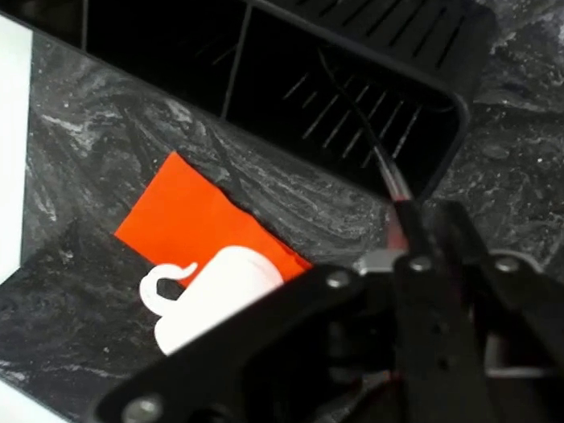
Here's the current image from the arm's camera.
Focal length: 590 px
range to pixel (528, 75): 0.30m
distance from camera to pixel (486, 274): 0.12m
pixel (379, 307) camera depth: 0.12m
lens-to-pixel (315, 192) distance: 0.42m
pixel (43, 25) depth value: 0.28m
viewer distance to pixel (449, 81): 0.21m
